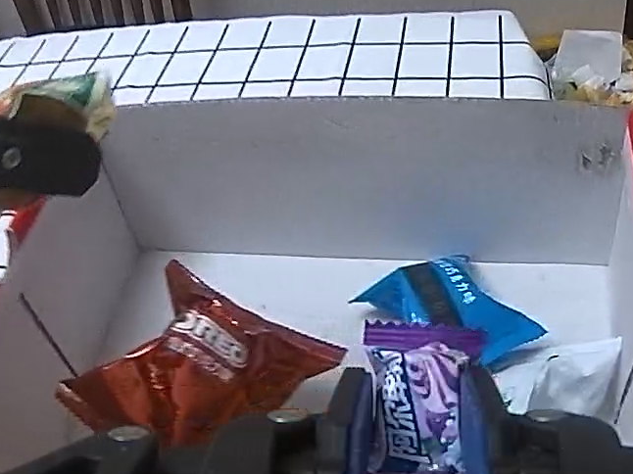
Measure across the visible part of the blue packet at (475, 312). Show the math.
Actual size ≈ 7.2 cm
Edge pixels: (391, 271), (534, 341)
Apparent size = √((534 − 391)² + (341 − 271)²) = 159 px
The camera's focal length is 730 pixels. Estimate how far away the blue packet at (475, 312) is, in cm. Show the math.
Depth = focal length × actual size / apparent size = 730 × 7.2 / 159 = 33.1 cm
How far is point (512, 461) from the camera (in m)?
0.096
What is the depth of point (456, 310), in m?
0.312
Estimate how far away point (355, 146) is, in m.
0.338
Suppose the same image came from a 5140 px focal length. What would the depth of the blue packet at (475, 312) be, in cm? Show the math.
Depth = focal length × actual size / apparent size = 5140 × 7.2 / 159 = 232.8 cm
